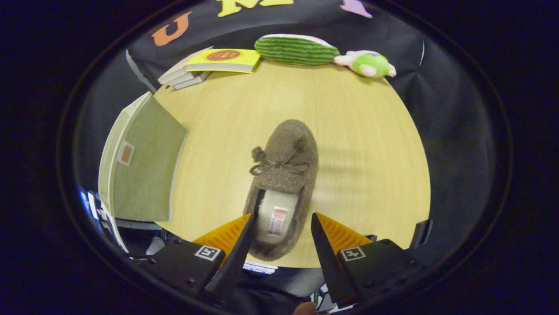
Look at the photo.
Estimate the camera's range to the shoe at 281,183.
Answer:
About 6.3 inches
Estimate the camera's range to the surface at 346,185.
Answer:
About 9.2 inches
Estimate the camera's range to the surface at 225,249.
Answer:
About 3.0 inches
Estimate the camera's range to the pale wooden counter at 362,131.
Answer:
About 10.7 inches
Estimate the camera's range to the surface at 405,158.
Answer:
About 9.4 inches
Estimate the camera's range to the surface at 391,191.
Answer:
About 8.6 inches
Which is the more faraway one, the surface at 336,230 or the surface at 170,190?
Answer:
The surface at 170,190
